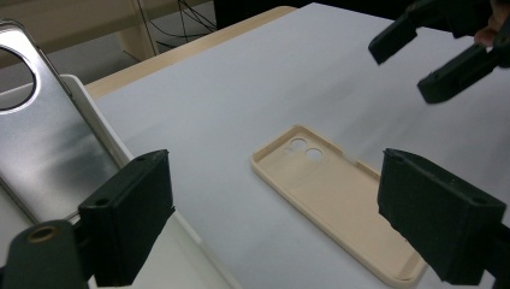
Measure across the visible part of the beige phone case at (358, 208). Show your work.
True size: about 17.1 cm
Opposite edges: (276, 139), (425, 265)
Apparent size = sqrt((425 - 276)^2 + (265 - 139)^2) = 195 px
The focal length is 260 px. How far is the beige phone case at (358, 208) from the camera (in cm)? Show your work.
Depth = focal length * true size / apparent size = 260 * 17.1 / 195 = 22.8 cm
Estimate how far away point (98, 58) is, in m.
2.022
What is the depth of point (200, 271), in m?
0.195
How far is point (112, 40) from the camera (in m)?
2.251
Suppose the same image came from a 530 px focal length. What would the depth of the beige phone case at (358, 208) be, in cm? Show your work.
Depth = focal length * true size / apparent size = 530 * 17.1 / 195 = 46.5 cm
